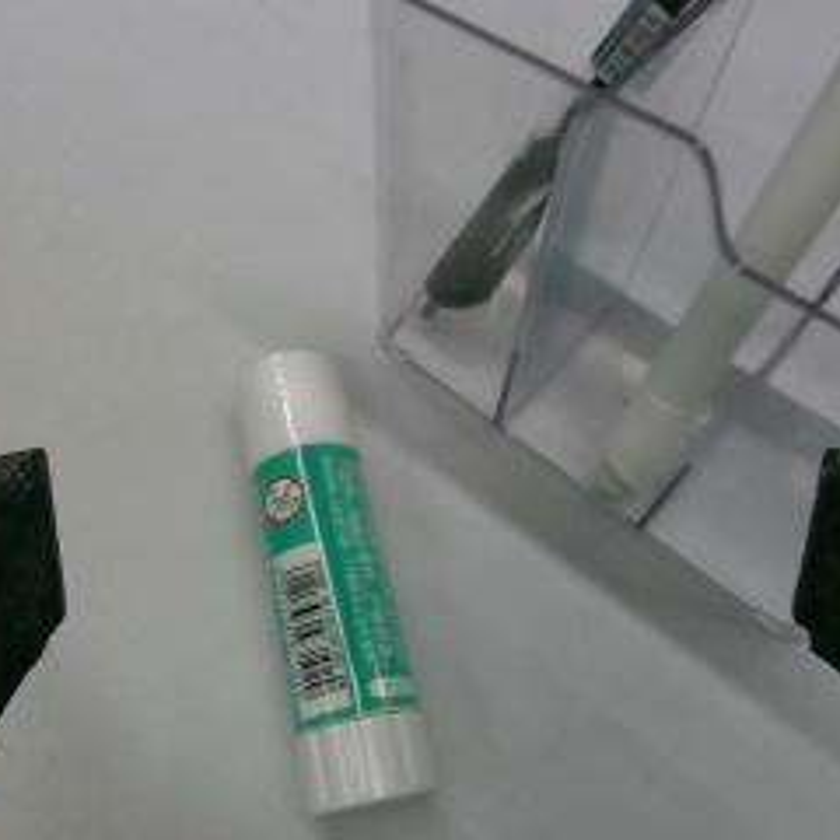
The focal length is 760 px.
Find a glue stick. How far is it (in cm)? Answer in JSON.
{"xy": [330, 579], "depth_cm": 15.1}
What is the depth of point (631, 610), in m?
0.171
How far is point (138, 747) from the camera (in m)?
0.161
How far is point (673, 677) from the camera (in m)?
0.163
